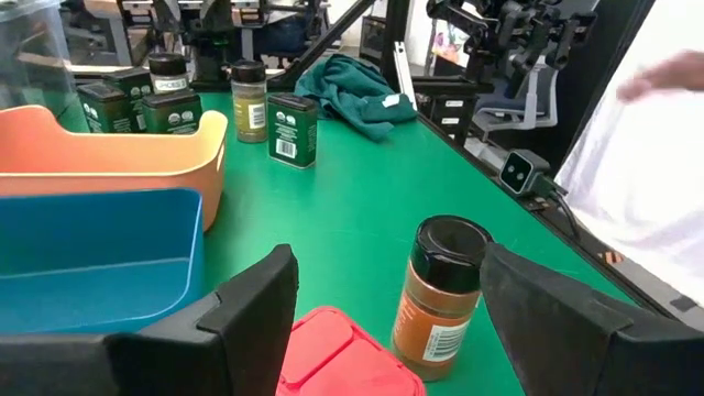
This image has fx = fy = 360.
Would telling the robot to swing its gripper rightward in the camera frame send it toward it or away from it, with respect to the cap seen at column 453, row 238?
toward it

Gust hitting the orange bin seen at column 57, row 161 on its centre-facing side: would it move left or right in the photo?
left

